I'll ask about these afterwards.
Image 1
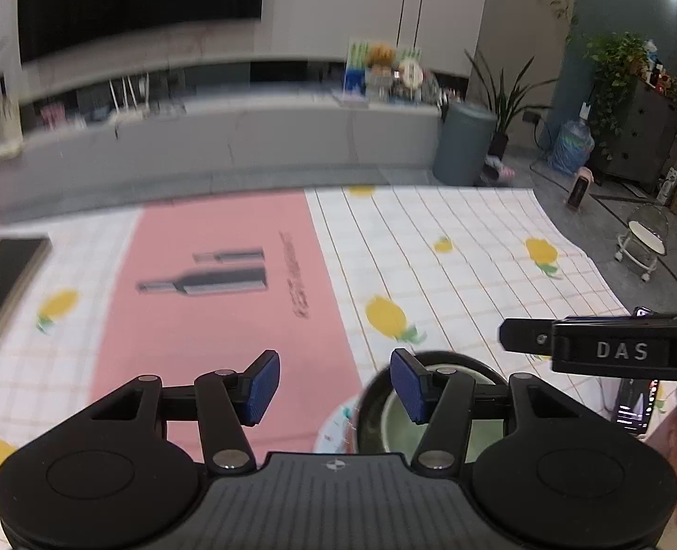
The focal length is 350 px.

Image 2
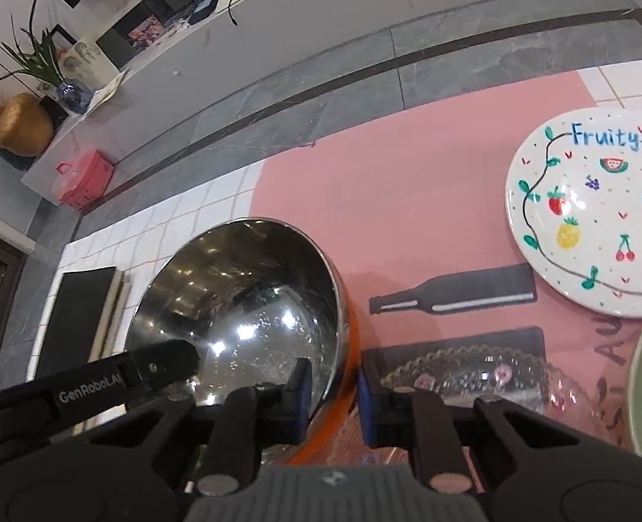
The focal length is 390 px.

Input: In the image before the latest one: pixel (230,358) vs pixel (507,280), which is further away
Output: pixel (507,280)
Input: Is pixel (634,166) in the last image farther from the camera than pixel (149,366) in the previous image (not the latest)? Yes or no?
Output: no
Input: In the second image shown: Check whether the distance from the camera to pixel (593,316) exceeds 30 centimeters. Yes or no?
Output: no
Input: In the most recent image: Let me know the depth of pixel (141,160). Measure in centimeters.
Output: 150.2 centimeters
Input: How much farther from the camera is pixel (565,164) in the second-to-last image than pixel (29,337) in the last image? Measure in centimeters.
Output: 49.8 centimeters
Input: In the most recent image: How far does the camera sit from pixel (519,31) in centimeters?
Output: 82.7 centimeters
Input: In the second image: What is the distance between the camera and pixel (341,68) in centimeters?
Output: 109.8 centimeters
